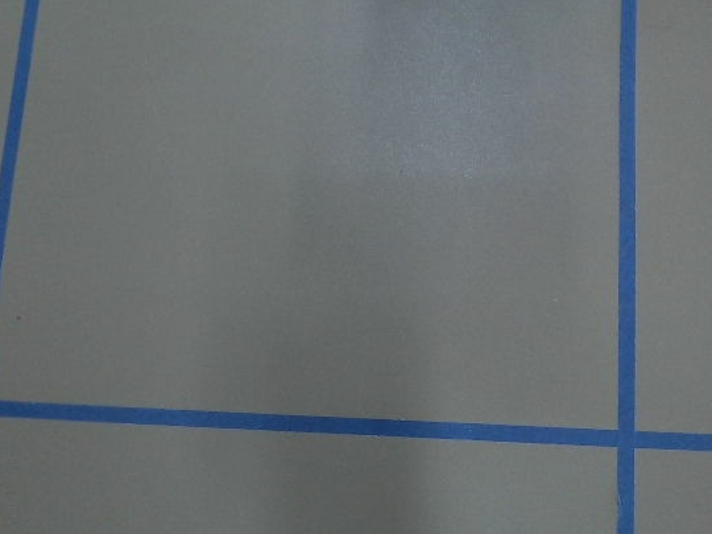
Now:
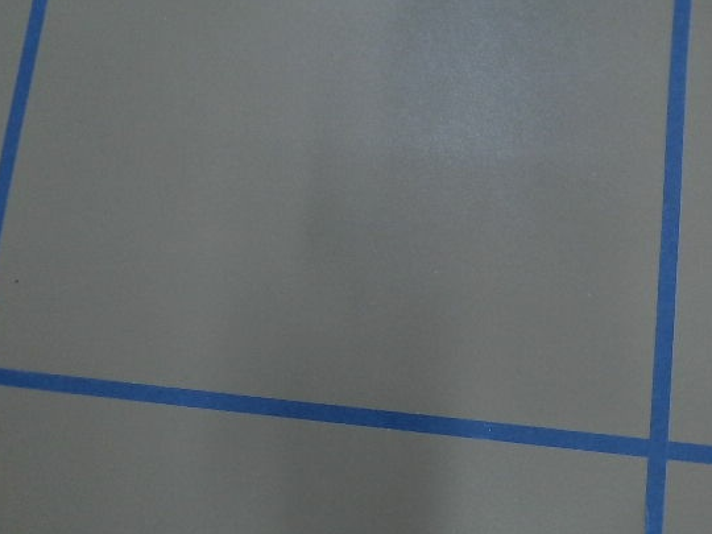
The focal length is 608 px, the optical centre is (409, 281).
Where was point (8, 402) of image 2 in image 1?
[16, 432]
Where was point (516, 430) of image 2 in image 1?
[494, 430]
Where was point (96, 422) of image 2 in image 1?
[101, 445]
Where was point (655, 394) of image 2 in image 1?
[621, 389]
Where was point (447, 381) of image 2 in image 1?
[429, 388]
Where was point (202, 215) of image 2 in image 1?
[190, 245]
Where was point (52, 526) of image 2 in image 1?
out of view
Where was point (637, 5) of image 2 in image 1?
[586, 28]
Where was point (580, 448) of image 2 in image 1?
[555, 443]
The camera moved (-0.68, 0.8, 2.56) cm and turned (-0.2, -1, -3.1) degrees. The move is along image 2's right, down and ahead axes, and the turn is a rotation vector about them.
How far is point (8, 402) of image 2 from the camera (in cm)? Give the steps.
In image 1: (16, 432)
Lens distortion: small
Without the rotation = (16, 432) rotated by (0.2, 1, 3.1) degrees = (24, 407)
Parallax in x = 24 - 8 = 16 px
Pixels from centre = 24 - 409 = -385 px
Depth = (focal length * move right - pixels from centre * move ahead) / parallax = (608 * (-0.68) - (-385) * 2.56) / 16 = (-413.44 - (-985.6)) / 16 = 572.16 / 16 = 35.8 cm
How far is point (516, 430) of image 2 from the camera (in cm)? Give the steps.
In image 1: (494, 430)
Lens distortion: small
Without the rotation = (494, 430) rotated by (0.2, 1, 3.1) degrees = (497, 433)
Parallax in x = 497 - 516 = -19 px
Pixels from centre = 497 - 409 = 88 px
Depth = (focal length * move right - pixels from centre * move ahead) / parallax = (608 * (-0.68) - 88 * 2.56) / (-19) = (-413.44 - 225.28) / (-19) = -638.72 / (-19) = 33.6 cm
